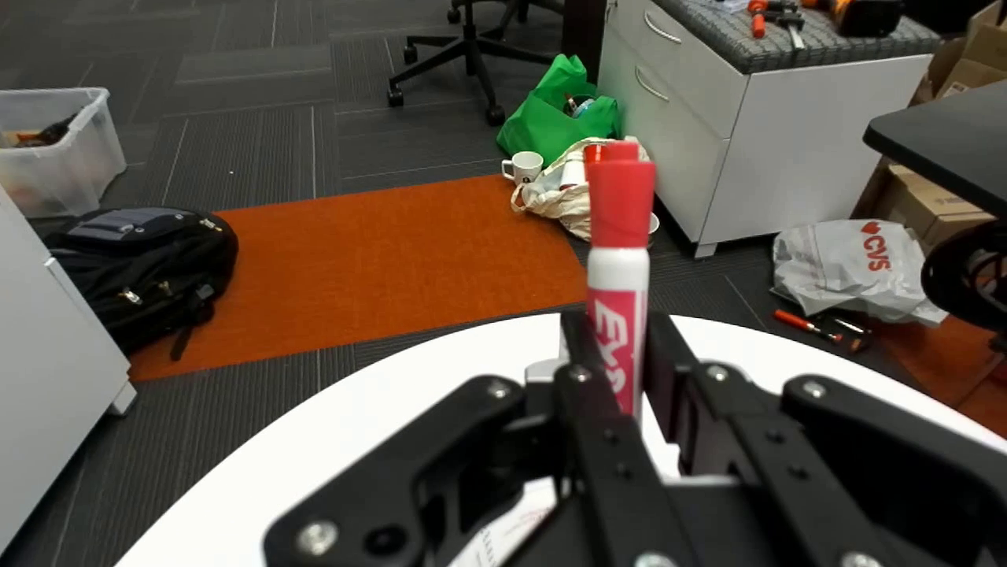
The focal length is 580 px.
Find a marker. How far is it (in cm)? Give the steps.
Location: (620, 176)
Edge pixels: (588, 281), (648, 281)
Apparent size = 648 - 588 = 60 px
Physical size ≈ 1.6 cm
Distance = focal length · physical size / apparent size = 580 · 1.6 / 60 = 15.5 cm
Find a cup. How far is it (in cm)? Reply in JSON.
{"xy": [525, 162], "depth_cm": 171.3}
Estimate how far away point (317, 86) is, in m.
2.230
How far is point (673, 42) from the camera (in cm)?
139.7
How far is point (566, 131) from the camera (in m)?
1.694
